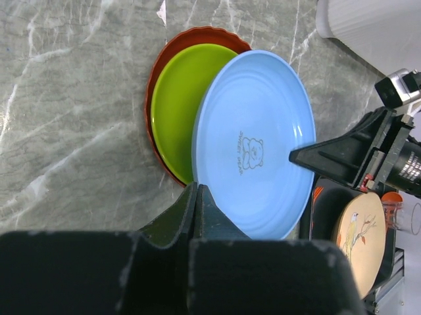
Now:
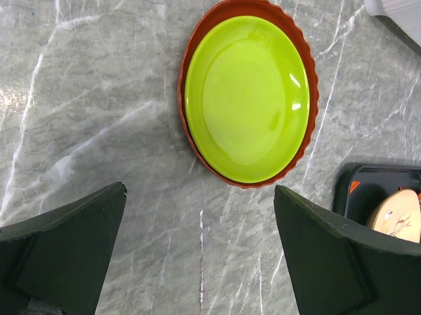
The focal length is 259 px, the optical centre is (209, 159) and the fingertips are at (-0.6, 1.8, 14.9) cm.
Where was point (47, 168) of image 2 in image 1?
[23, 187]
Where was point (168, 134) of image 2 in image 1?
[137, 152]
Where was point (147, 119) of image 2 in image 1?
[117, 138]
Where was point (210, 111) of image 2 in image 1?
[178, 129]
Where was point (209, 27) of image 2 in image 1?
[171, 54]
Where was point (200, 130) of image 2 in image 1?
[167, 146]
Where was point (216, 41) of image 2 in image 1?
[178, 67]
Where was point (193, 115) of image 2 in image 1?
[159, 133]
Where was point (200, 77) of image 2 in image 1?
[166, 99]
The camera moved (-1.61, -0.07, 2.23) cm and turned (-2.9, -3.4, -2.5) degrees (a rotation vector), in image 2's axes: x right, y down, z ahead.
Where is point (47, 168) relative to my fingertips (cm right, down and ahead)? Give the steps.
In image 1: (23, 187)
Lens distortion: small
With the camera's turn undone = (23, 187) rotated by (2.9, 3.4, 2.5) degrees = (45, 166)
Disparity in x = 45 - 47 = -2 px, too small to triangulate
Depth ≈ 17.2 cm
Right of the camera = (x - centre x) * depth / focal length = (47 - 209) * 17.2 / 259 = -10.8 cm
Down from the camera = (y - centre y) * depth / focal length = (168 - 159) * 17.2 / 259 = 0.6 cm
Offset = (right, down, depth) - fingertips = (-10.8, 0.6, 17.2) - (-0.6, 1.8, 14.9) = (-10.2, -1.2, 2.3) cm
Would closing now pinch that exact spot? no
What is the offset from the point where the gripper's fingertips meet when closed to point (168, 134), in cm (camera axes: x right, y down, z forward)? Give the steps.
In image 1: (137, 152)
Lens distortion: small
With the camera's turn undone = (137, 152) rotated by (2.9, 3.4, 2.5) degrees = (154, 136)
Disparity in x = 154 - 168 = -14 px
Pixels from centre = 154 - 209 = -55 px
Depth = (focal length * move right - pixels from centre * move ahead) / disparity = (259 * (-1.61) - (-55) * 2.23) / (-14) = (-416.99 - (-122.65)) / (-14) = -294.34 / (-14) = 21.0 cm
Right of the camera = (x - centre x) * depth / focal length = (168 - 209) * 21.0 / 259 = -3.3 cm
Down from the camera = (y - centre y) * depth / focal length = (134 - 159) * 21.0 / 259 = -2.0 cm
Offset = (right, down, depth) - fingertips = (-3.3, -2.0, 21.0) - (-0.6, 1.8, 14.9) = (-2.7, -3.8, 6.1) cm
Would closing now pinch that exact spot? no
